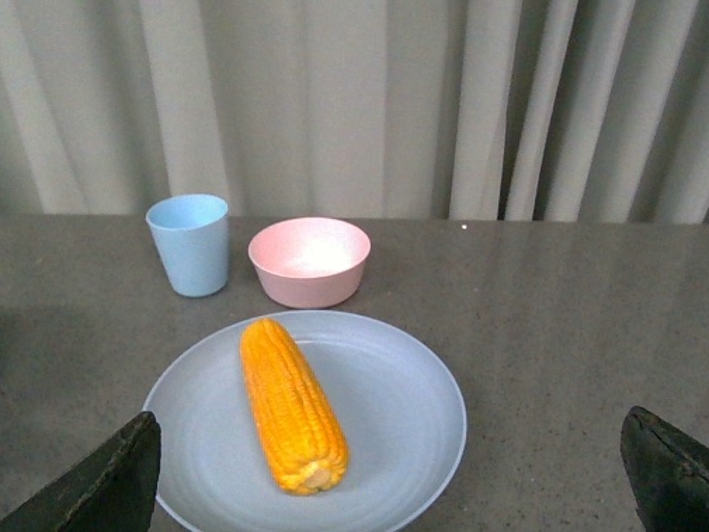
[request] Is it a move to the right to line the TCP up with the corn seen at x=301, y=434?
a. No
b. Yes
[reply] a. No
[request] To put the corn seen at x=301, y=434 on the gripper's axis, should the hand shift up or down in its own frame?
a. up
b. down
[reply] b. down
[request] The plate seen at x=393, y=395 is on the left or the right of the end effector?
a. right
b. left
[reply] a. right
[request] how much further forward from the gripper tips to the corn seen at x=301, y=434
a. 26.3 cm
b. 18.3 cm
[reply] b. 18.3 cm
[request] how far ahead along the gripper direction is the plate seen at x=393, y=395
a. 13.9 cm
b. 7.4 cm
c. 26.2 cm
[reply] c. 26.2 cm
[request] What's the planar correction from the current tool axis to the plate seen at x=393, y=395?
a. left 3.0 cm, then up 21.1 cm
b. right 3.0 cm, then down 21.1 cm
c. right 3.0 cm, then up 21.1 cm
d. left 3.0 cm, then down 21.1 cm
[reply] b. right 3.0 cm, then down 21.1 cm
